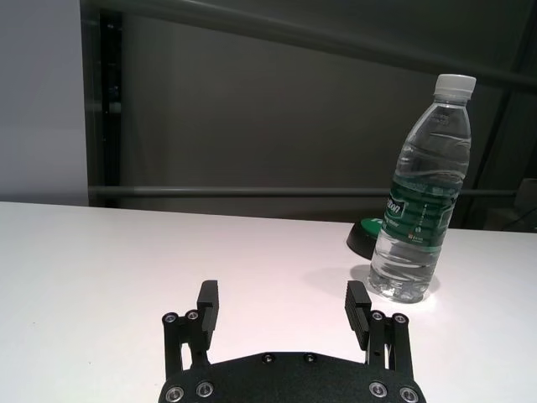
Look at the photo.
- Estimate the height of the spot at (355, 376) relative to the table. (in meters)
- 0.105 m.
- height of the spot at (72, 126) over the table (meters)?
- 0.101 m.
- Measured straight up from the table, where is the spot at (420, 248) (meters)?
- 0.065 m.
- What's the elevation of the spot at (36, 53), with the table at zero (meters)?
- 0.184 m.
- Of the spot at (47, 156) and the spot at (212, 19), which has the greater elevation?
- The spot at (212, 19).
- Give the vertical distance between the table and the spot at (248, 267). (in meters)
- 0.000 m.
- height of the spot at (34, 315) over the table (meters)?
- 0.000 m.
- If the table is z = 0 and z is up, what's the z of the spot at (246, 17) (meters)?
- 0.298 m.
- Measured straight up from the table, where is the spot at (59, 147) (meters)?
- 0.072 m.
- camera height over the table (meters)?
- 0.183 m.
